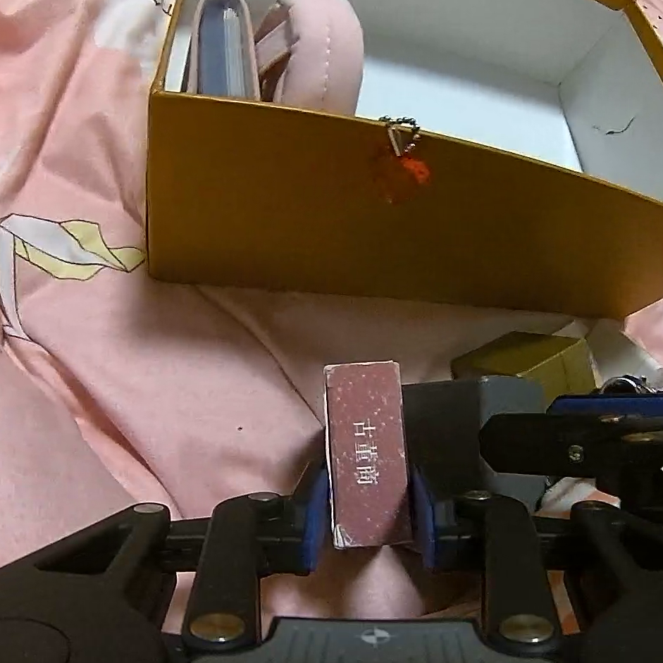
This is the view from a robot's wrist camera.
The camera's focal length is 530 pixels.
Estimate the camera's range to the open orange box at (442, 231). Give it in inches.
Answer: 7.8 in.
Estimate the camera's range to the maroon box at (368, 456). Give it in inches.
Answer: 5.3 in.
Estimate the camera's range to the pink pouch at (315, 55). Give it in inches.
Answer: 5.6 in.
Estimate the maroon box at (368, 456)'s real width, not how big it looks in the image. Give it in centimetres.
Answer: 2.0 cm.
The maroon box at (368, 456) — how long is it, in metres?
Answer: 0.048 m.
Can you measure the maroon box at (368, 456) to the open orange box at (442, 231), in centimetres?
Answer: 10.1 cm.
